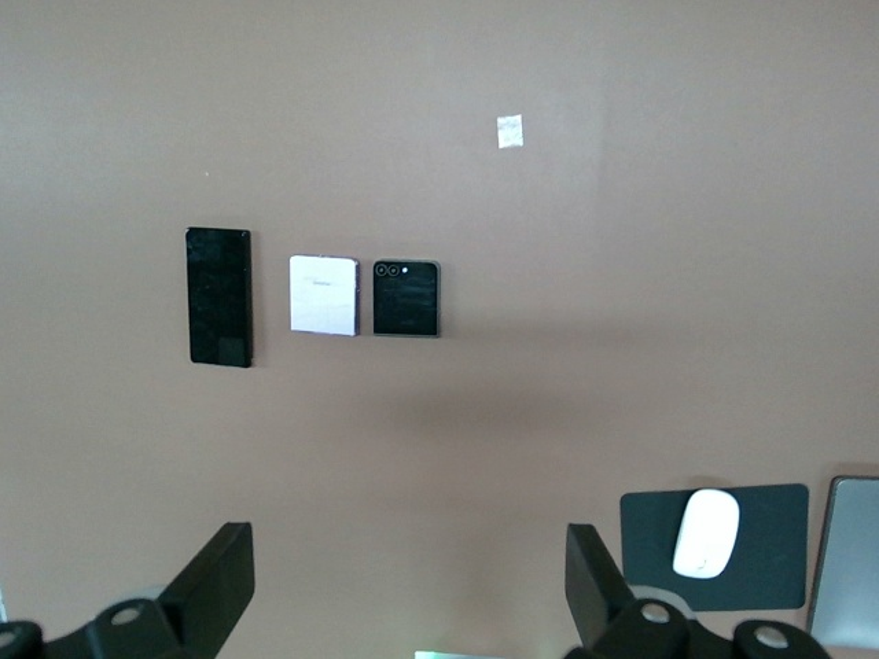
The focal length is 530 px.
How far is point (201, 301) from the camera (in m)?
0.60
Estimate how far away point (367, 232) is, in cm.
57.3
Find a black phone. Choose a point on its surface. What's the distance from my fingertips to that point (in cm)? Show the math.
Where the fingertips would meet: pixel (410, 536), depth ≈ 16.4 cm
Black phone: pixel (217, 253), depth ≈ 58.6 cm
Ahead = object depth − fingertip depth = 58.6 − 16.4 = 42.2 cm
Right of the fingertips ≈ -24.0 cm
Down from the fingertips ≈ -15.3 cm
Distance = √(ahead² + right² + down²) = √(42.2² + (-24.0)² + (-15.3)²) = 50.9 cm
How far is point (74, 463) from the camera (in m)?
0.68
